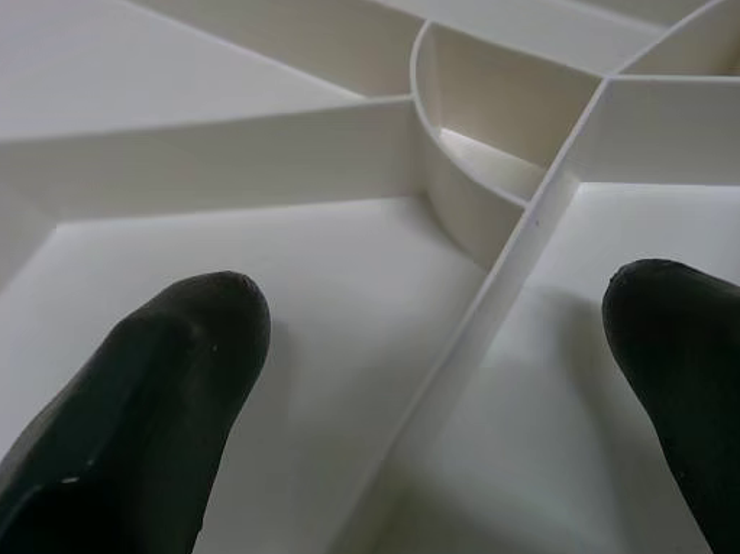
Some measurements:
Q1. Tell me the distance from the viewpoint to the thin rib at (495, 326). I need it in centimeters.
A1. 11.1

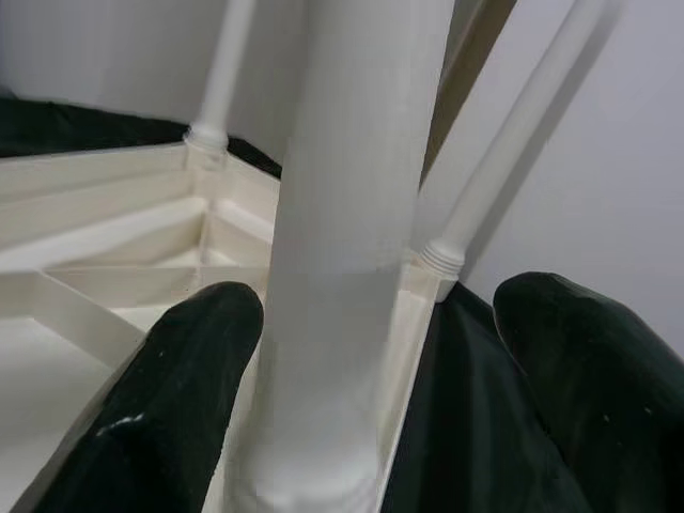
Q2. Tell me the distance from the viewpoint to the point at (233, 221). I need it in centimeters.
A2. 45.2

